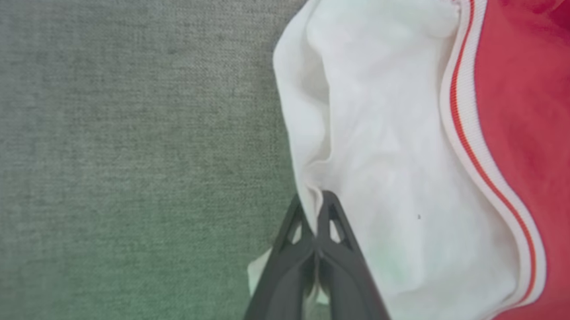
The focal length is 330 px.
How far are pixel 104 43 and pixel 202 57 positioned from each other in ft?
0.114

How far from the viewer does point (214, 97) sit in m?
0.127

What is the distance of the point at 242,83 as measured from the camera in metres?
0.129

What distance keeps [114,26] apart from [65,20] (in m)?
0.017

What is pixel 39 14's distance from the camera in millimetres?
123

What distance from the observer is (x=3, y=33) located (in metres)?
0.121

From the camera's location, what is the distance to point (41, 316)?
11.6 cm

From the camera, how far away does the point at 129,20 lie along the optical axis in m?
0.126

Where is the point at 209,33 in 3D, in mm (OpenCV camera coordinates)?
(-29, -50, 129)

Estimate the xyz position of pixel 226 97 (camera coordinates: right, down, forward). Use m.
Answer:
(-0.022, -0.024, 0.128)

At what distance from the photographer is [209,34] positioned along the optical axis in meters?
0.129

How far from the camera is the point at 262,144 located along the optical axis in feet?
0.420

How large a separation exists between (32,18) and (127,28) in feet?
0.109

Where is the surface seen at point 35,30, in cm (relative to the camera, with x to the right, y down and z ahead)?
(-9.0, -4.7, 12.2)

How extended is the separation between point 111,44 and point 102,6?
0.051 feet

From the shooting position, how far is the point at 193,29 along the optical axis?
0.128 metres
